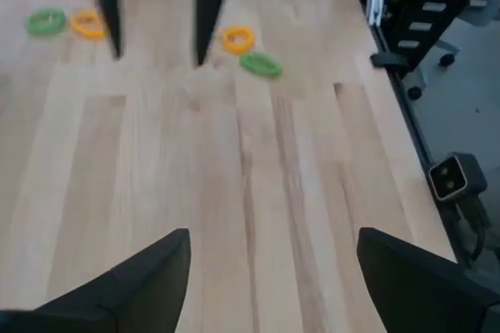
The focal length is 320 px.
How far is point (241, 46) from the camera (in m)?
0.466
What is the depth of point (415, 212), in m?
0.372
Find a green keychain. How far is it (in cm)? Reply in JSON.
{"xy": [259, 64], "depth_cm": 45.2}
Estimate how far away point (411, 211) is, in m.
0.371
